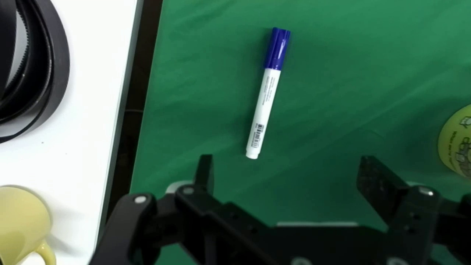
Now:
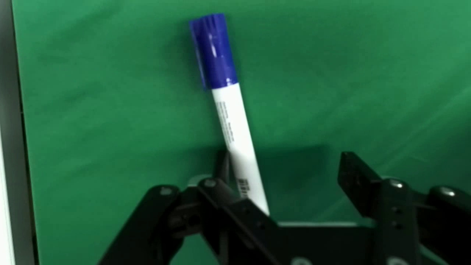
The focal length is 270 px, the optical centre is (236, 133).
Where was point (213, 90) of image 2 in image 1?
[266, 69]
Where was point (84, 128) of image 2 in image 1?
[184, 78]
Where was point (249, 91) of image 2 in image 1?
[285, 74]
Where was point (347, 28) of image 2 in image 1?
[345, 46]
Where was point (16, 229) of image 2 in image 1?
[114, 139]
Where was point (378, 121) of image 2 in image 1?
[355, 104]
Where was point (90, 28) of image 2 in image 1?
[202, 22]
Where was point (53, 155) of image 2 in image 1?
[162, 91]
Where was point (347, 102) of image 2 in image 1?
[339, 89]
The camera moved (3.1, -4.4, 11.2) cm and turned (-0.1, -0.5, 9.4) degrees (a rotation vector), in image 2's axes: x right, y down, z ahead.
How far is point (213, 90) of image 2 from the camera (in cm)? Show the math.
Same point in image 1: (266, 69)
Lens distortion: small
Without the rotation = (266, 69) rotated by (0.1, 0.5, -9.4) degrees = (257, 64)
Disparity in x = 257 - 213 = 44 px
Pixels from centre = 257 - 236 = 21 px
Depth = (focal length * move right - pixels from centre * move ahead) / disparity = (270 * 3.1 - 21 * 11.2) / 44 = (837 - 235.2) / 44 = 601.8 / 44 = 13.7 cm
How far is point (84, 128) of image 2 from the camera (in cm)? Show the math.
Same point in image 1: (184, 78)
Lens distortion: small
Without the rotation = (184, 78) rotated by (0.1, 0.5, -9.4) degrees = (178, 87)
Disparity in x = 178 - 84 = 94 px
Pixels from centre = 178 - 236 = -58 px
Depth = (focal length * move right - pixels from centre * move ahead) / disparity = (270 * 3.1 - (-58) * 11.2) / 94 = (837 - (-649.6)) / 94 = 1486.6 / 94 = 15.8 cm
